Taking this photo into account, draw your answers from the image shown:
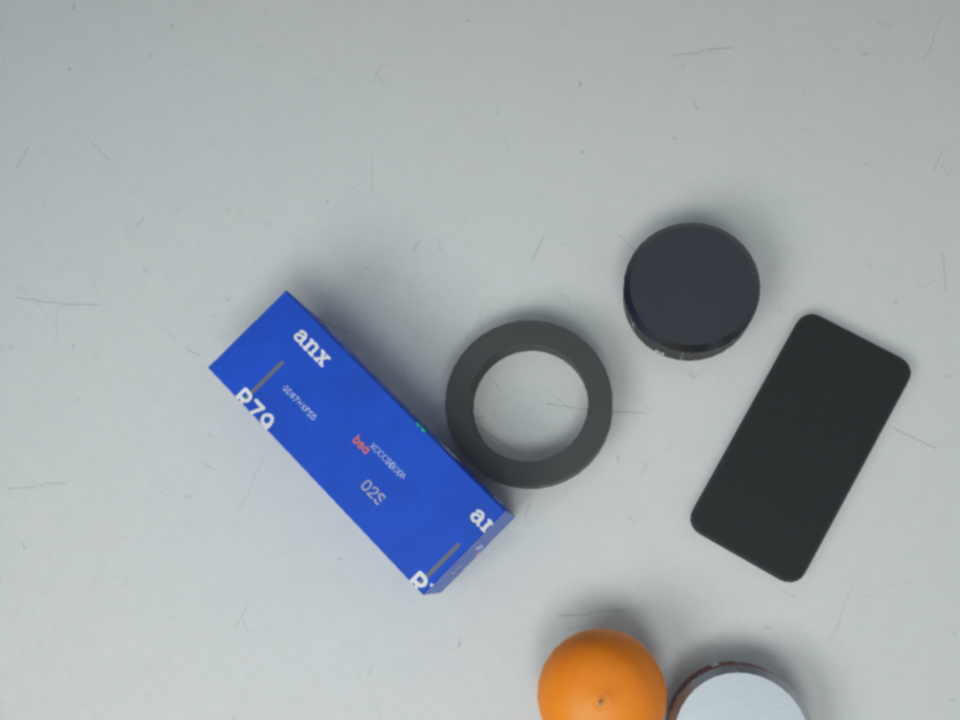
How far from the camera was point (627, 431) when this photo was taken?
694 millimetres

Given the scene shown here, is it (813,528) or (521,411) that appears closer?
(813,528)

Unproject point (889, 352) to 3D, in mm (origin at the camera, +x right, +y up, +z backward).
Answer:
(259, 5, -677)

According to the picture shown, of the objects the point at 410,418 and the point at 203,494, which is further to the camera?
the point at 203,494

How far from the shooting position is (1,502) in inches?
28.98

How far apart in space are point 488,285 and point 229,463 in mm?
212

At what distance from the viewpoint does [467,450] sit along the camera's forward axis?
0.680 m

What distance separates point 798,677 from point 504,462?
0.222 meters

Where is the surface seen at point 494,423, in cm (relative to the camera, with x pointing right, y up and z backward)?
(1.0, -4.2, -70.6)

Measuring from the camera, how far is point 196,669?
0.698m

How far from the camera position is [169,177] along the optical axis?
76.8cm

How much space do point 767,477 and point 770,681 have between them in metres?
0.124

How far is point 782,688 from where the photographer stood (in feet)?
2.036

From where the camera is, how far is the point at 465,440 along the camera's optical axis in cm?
68.2

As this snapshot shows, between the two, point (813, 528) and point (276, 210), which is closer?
point (813, 528)

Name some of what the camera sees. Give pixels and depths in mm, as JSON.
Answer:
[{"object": "can", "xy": [690, 291], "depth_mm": 671}]

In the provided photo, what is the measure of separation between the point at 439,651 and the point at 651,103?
1.288 ft

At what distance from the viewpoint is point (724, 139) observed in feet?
2.376
